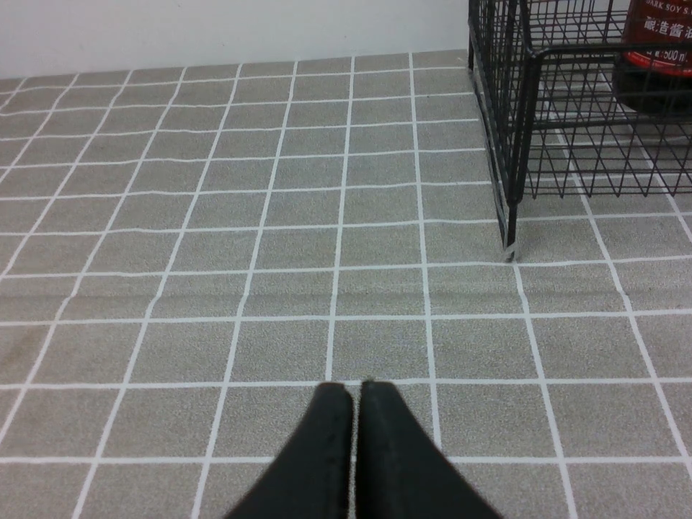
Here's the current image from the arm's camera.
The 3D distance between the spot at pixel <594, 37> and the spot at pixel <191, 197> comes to 353mm.
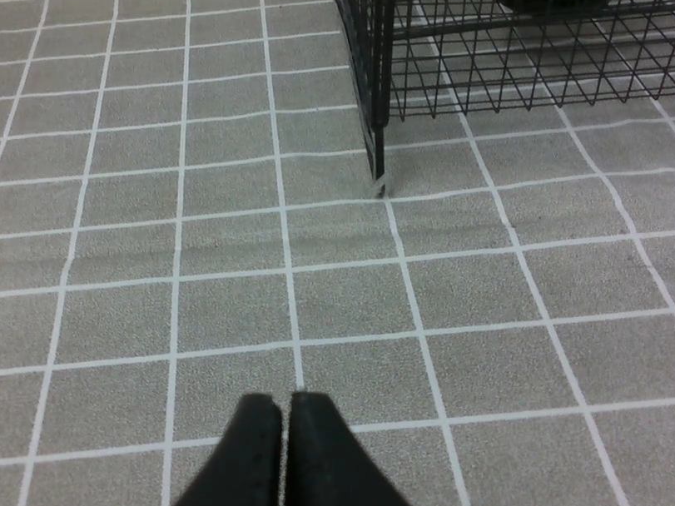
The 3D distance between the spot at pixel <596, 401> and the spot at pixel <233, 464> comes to 208mm.
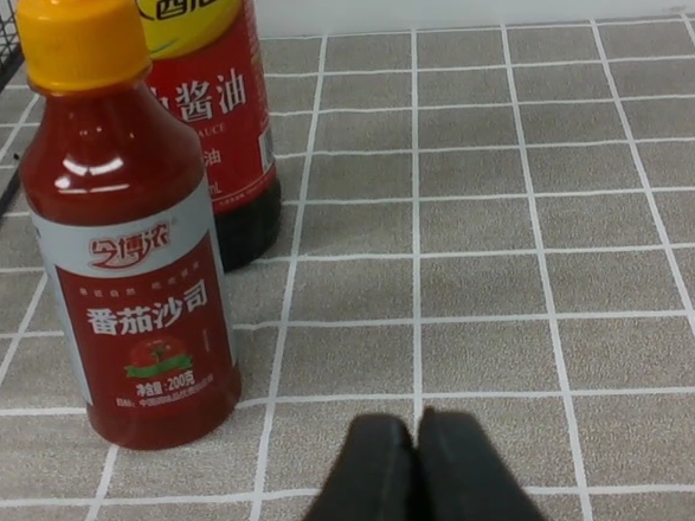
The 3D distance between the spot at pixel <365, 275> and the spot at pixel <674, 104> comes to 192mm.
